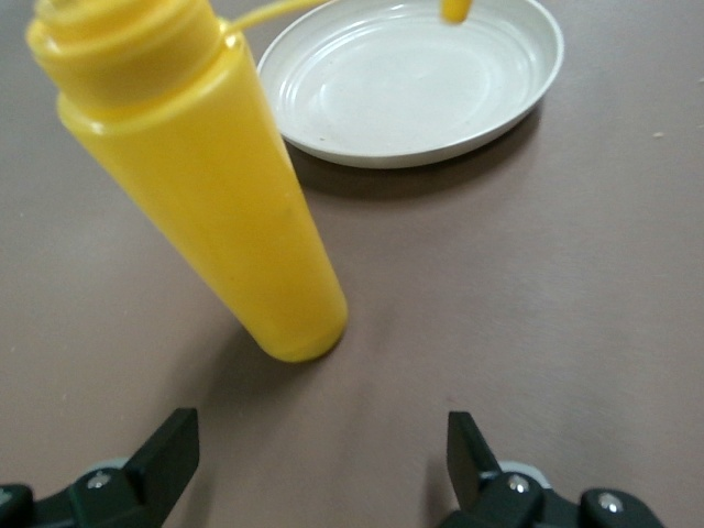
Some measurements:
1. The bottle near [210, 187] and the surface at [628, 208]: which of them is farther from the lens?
the surface at [628, 208]
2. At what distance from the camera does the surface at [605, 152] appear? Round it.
~0.23 m
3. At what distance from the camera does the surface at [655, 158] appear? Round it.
~0.22 m
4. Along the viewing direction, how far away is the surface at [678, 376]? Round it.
~0.16 m
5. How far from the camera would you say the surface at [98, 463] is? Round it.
~0.18 m
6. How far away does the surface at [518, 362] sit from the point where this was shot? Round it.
~0.18 m
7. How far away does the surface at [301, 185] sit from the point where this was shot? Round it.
~0.26 m
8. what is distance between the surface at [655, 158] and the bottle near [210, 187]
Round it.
~0.23 m
